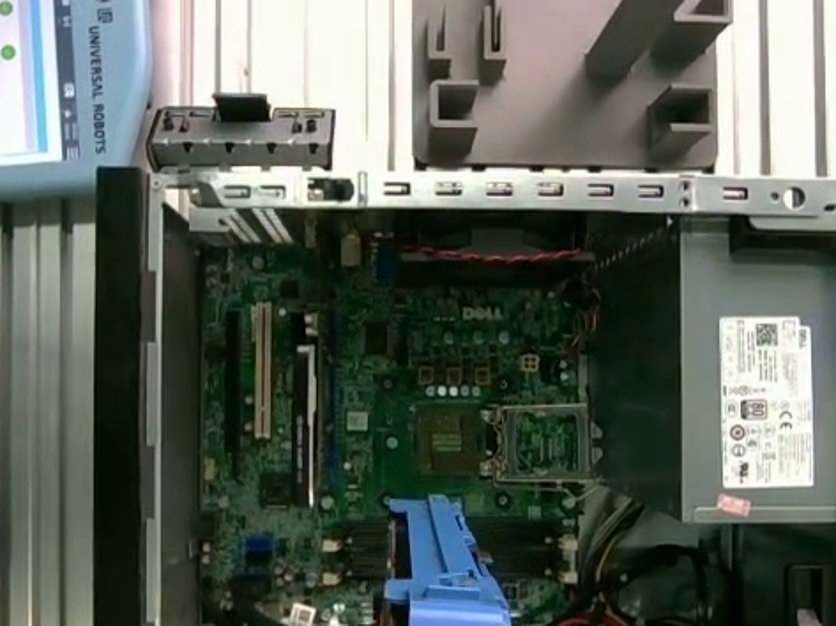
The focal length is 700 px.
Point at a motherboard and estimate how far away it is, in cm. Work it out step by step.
Position in the image: (363, 386)
Edge pixels: (204, 430), (594, 430)
Apparent span = 594 - 204 = 390 px
Physical span: about 24.6 cm
Distance = focal length * physical span / apparent span = 700 * 24.6 / 390 = 44.2 cm
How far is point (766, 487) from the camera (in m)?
0.316
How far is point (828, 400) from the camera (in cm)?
31.7
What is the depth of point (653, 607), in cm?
46.1
